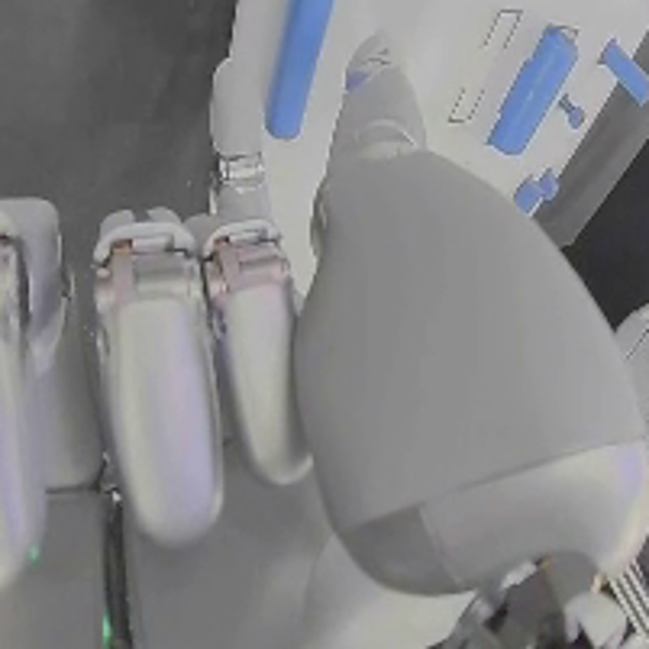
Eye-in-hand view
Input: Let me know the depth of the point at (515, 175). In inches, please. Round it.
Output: 13 inches.
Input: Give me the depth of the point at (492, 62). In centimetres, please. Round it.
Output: 18 centimetres.
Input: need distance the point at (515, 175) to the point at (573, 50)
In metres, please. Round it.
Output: 0.15 metres.
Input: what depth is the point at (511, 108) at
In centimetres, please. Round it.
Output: 20 centimetres.
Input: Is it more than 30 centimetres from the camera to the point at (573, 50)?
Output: No.
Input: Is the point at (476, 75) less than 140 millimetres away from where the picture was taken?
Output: No.
